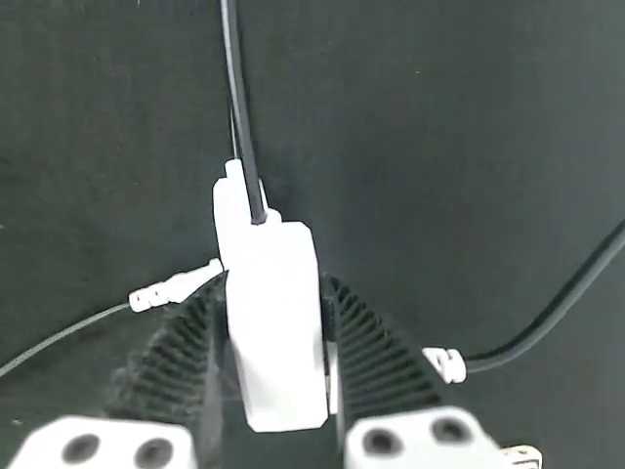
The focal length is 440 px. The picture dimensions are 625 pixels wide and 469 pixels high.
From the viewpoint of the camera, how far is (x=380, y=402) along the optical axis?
8.7 centimetres

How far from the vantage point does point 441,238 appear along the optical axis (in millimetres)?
227

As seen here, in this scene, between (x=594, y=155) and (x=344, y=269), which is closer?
(x=344, y=269)

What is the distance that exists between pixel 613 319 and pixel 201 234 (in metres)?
0.239

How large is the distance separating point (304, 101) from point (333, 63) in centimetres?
2.3

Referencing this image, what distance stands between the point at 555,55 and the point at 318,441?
0.768 feet

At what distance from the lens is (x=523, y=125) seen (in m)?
0.235

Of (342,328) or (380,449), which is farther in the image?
(342,328)

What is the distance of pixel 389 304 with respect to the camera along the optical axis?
0.222 metres

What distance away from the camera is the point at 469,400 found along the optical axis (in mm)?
238

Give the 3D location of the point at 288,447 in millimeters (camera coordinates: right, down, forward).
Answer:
(-9, 105, 214)

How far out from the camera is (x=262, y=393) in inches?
4.88

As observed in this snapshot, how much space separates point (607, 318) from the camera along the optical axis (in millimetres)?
257

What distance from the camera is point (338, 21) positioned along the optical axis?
8.08 inches

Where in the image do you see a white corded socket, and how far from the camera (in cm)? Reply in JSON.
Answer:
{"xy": [275, 333], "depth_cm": 11.8}

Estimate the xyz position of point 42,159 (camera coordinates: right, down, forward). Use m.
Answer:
(-0.106, -0.028, 0.178)

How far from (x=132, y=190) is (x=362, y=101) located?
0.368ft

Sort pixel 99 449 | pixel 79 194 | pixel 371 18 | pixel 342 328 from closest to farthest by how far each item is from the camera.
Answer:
pixel 99 449 → pixel 342 328 → pixel 79 194 → pixel 371 18
